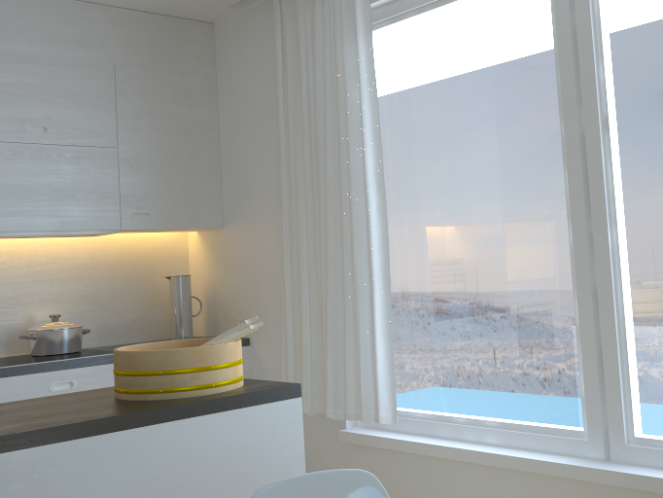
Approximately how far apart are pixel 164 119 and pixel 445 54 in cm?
171

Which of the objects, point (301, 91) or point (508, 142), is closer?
point (508, 142)

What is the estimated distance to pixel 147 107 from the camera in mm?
4556

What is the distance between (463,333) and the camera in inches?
141

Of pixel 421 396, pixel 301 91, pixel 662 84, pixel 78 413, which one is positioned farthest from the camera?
pixel 301 91

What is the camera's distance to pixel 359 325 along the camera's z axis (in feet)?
12.4

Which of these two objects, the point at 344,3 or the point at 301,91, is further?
the point at 301,91

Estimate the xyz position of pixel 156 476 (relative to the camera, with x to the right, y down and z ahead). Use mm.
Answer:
(-449, 583, 2291)

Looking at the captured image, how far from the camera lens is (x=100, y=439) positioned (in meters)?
2.20

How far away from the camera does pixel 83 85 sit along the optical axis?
4.34 metres

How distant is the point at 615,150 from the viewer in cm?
299

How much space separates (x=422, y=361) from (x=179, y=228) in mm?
1600

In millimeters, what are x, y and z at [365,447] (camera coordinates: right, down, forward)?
(155, 898, 3947)

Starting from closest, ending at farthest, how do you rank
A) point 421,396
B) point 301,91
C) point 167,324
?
point 421,396 < point 301,91 < point 167,324

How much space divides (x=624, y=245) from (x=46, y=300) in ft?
9.78

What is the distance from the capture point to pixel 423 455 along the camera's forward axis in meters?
3.66

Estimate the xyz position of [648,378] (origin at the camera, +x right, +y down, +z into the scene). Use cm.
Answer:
(109, 45, 292)

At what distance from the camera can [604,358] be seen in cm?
302

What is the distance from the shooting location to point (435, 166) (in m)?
3.68

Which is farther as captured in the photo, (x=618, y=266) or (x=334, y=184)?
(x=334, y=184)

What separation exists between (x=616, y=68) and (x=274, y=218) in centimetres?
202

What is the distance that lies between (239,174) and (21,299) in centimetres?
126

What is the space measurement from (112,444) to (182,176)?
8.56 ft
